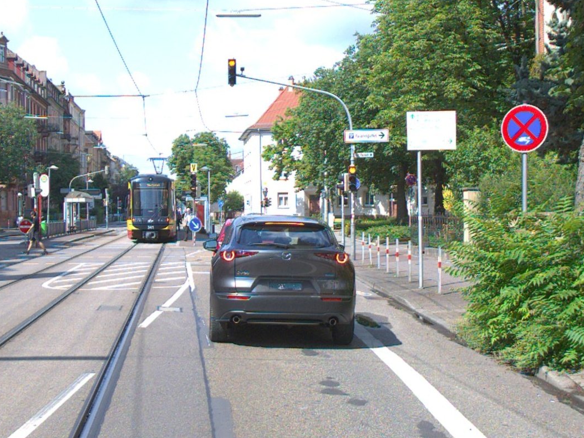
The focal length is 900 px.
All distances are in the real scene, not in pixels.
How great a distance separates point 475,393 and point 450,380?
0.60 meters

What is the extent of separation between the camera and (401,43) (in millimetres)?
37094

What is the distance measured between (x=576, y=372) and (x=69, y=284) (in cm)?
1285

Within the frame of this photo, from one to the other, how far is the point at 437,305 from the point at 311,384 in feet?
26.7

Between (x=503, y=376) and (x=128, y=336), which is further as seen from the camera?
(x=128, y=336)

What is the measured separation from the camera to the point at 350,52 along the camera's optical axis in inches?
1953

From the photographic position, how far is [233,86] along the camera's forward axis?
1183 inches

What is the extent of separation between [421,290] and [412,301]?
4.71ft

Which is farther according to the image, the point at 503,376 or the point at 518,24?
the point at 518,24

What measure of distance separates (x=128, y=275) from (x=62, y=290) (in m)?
3.81

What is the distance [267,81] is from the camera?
99.5 ft

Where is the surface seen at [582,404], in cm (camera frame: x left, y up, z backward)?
(-256, -156, -802)

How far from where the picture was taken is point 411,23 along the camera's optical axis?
3794cm

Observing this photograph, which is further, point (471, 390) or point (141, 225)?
point (141, 225)

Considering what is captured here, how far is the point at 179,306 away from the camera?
15.0 meters

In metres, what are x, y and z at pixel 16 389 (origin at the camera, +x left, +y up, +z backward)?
(2.40, -1.42, -7.72)

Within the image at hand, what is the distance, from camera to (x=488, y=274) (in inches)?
439

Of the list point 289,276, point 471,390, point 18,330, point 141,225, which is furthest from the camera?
point 141,225

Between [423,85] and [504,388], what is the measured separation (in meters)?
29.4

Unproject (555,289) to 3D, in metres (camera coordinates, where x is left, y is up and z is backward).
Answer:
(-2.96, -0.75, -10.23)

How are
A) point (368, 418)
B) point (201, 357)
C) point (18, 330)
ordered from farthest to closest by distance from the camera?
point (18, 330), point (201, 357), point (368, 418)

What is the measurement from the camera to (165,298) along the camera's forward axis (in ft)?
53.4

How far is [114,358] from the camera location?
963 cm
